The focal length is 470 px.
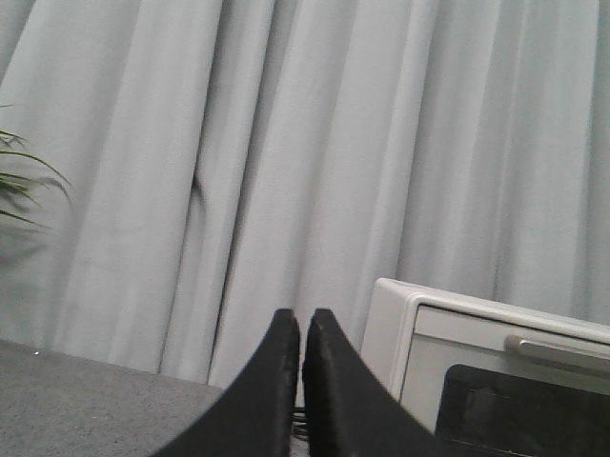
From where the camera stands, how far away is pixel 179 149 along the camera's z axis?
0.72m

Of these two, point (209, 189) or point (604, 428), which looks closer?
point (604, 428)

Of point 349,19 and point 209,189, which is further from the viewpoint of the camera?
point 349,19

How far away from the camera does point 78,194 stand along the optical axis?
723 millimetres

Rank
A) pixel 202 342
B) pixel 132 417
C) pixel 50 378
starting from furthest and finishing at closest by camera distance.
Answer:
pixel 202 342 → pixel 50 378 → pixel 132 417

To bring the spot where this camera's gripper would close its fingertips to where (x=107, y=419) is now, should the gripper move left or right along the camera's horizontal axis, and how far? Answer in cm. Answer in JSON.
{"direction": "left", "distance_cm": 21.2}

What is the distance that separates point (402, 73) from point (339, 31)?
0.13m

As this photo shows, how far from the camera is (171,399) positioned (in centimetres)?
59.9

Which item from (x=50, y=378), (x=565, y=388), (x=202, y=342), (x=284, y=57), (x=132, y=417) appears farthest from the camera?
(x=284, y=57)

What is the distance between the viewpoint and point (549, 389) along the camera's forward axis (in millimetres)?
381

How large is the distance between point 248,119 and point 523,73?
436 millimetres

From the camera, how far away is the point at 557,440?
0.39 metres

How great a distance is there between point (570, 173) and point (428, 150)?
0.20m

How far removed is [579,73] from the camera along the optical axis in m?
0.70

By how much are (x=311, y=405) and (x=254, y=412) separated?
0.03 meters

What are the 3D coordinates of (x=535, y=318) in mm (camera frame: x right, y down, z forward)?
(191, 91, 394)

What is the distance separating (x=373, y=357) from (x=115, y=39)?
2.044ft

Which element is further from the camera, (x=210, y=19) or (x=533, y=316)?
(x=210, y=19)

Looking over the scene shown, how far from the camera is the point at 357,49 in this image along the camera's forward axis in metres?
0.75

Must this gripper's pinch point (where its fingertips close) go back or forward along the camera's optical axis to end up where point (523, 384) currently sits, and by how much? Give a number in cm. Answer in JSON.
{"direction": "forward", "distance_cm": 26.4}

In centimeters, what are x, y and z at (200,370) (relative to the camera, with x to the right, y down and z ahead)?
(-15.1, 23.3, 68.1)

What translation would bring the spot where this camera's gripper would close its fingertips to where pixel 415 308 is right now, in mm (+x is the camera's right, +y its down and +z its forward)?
(92, 50, 276)

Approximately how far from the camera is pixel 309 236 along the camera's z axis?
0.73 meters

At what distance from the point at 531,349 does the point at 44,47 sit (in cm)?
76.7

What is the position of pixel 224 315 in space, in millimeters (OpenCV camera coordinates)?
(-119, 156, 693)

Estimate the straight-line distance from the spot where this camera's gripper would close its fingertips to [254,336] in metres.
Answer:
0.60

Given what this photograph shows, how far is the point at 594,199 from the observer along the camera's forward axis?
2.354ft
